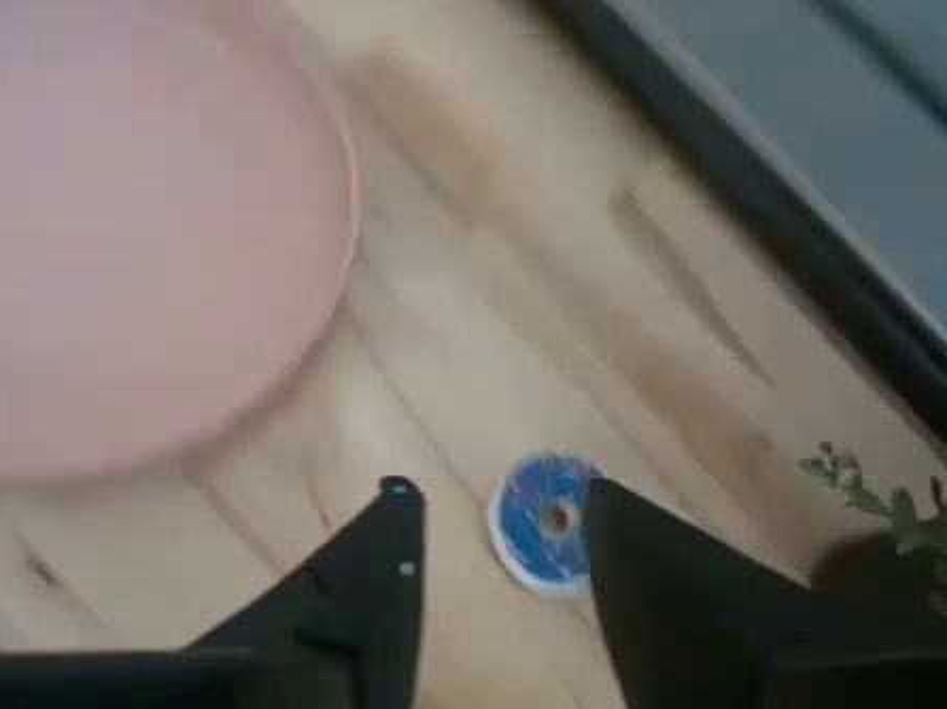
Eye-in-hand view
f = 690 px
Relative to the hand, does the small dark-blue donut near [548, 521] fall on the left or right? right
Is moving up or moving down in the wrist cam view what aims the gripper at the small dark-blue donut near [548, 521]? down
